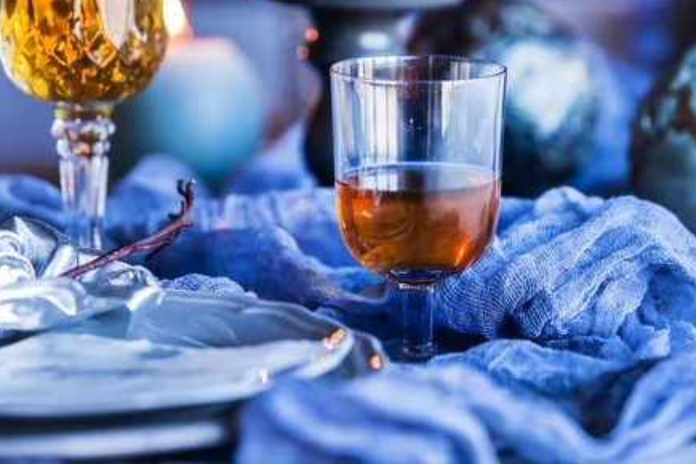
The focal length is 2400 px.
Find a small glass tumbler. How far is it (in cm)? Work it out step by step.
Position in the image: (418, 172)
Edges: (415, 360), (418, 56)
Size in the image = sqrt((418 - 415)**2 + (360 - 56)**2) = 304 px
Real size ~ 11.0 cm
Depth = focal length * real size / size in the image = 2400 * 11.0 / 304 = 86.8 cm
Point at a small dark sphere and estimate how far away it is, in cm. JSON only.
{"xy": [530, 82], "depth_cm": 110.0}
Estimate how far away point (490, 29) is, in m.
1.117
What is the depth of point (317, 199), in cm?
99.7
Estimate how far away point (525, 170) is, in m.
1.106
